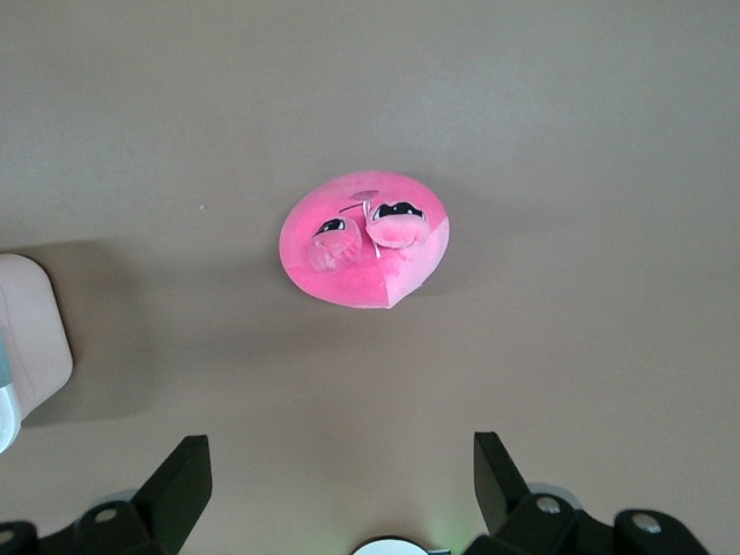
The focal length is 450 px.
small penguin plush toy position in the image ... not in the image
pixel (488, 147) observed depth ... 21.2 inches
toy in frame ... true
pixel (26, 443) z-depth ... 25.6 inches
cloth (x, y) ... not in view
